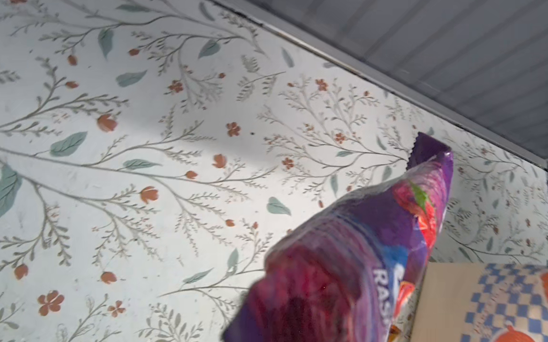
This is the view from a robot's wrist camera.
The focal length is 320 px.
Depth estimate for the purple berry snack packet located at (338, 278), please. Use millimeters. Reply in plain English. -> Estimated at 74 mm.
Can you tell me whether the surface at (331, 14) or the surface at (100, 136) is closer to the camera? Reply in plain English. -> It's the surface at (100, 136).
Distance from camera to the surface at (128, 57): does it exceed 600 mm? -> no
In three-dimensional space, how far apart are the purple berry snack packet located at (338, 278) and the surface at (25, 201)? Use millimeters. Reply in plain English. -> I'd say 321 mm.
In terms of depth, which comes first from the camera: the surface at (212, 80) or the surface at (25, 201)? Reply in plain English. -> The surface at (25, 201), I think.
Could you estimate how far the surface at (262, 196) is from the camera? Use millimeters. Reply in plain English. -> It's about 384 mm away.
